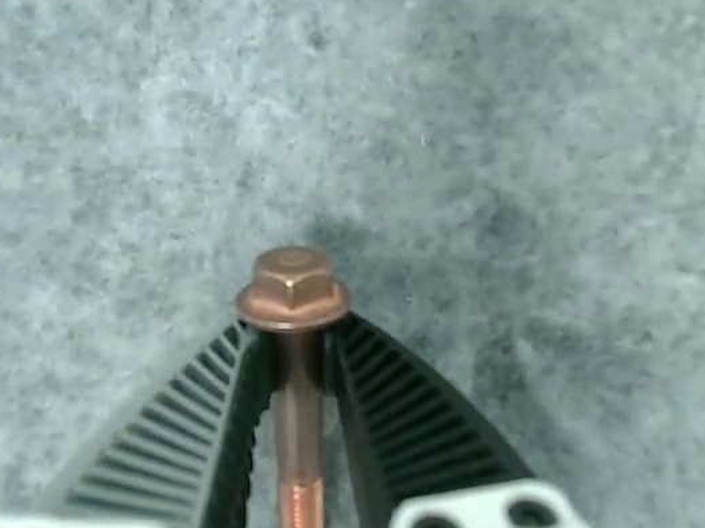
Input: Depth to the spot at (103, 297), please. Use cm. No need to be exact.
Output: 14 cm
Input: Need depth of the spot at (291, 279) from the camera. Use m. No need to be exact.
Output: 0.11 m
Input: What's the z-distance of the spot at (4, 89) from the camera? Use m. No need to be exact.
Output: 0.13 m
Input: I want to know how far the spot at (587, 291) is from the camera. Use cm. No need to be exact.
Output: 16 cm
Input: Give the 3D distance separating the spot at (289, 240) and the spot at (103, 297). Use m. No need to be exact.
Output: 0.04 m
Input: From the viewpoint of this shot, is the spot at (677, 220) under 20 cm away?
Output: yes
